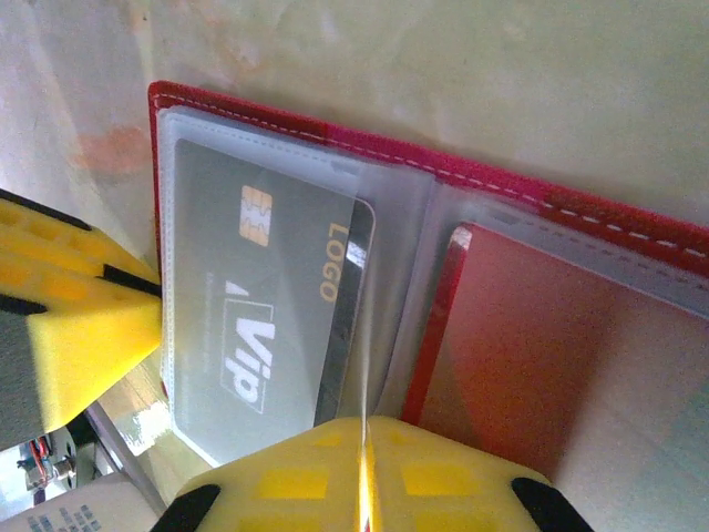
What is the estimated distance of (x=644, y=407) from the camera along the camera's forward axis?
0.206ft

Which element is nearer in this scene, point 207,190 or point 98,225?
point 207,190

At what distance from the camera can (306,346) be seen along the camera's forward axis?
0.299 feet

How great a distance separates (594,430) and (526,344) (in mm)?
17

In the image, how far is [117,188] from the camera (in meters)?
0.151

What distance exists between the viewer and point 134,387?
18.6cm

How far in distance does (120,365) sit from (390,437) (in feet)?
0.273

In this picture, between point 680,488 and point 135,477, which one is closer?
point 680,488

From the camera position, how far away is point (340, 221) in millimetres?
80

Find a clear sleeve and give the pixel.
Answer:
(394, 287)

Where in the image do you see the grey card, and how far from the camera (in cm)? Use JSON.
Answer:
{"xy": [266, 300], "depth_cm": 9.5}

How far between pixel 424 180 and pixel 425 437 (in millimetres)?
46

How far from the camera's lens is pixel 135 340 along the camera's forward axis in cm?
12.2

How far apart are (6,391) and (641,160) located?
13.4 cm

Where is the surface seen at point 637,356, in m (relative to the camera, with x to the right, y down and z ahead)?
(0.040, 0.013, 0.062)

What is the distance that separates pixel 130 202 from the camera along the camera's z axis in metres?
0.148

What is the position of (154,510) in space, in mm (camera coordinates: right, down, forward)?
(-97, 117, 204)

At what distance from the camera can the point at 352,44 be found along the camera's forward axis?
0.259ft
